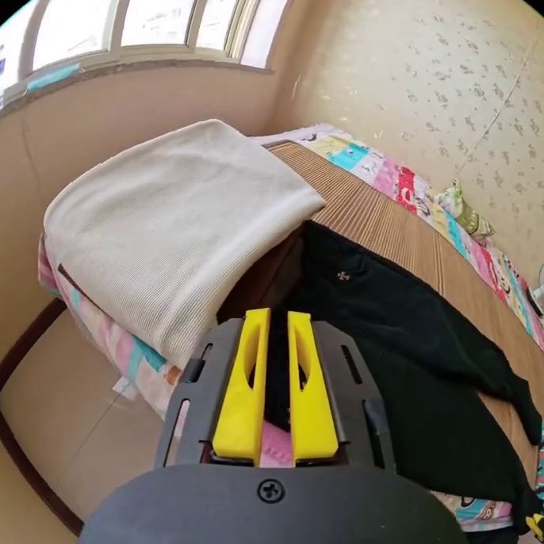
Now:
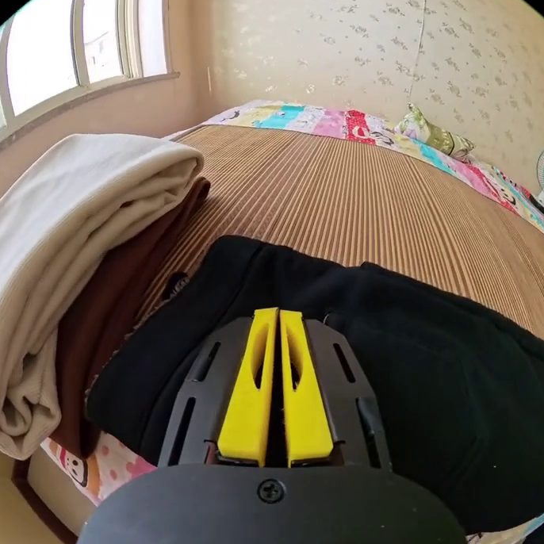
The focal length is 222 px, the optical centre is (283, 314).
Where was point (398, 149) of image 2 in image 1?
[431, 222]
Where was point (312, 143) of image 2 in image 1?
[371, 197]
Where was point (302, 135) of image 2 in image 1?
[365, 185]
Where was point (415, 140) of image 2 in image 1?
[447, 214]
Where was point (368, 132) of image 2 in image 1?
[413, 197]
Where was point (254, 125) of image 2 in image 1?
[328, 158]
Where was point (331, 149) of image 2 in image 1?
[383, 209]
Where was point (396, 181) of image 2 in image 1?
[421, 254]
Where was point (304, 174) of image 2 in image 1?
[363, 229]
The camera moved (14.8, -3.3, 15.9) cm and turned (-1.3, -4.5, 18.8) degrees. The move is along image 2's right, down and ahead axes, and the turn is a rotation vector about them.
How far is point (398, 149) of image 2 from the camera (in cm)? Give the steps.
Same point in image 1: (431, 222)
Lens distortion: too large to triangulate
Depth ≈ 67.6 cm
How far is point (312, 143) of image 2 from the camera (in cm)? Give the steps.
Same point in image 1: (371, 197)
Lens distortion: too large to triangulate
Depth ≈ 60.0 cm
